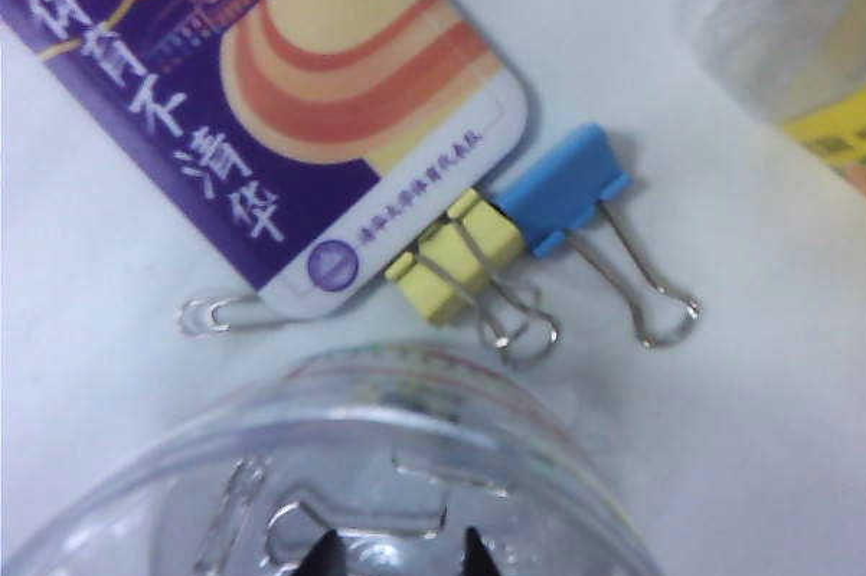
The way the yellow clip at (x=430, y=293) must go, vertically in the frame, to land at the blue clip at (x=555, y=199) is up.
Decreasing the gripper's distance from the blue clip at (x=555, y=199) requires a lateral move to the right.
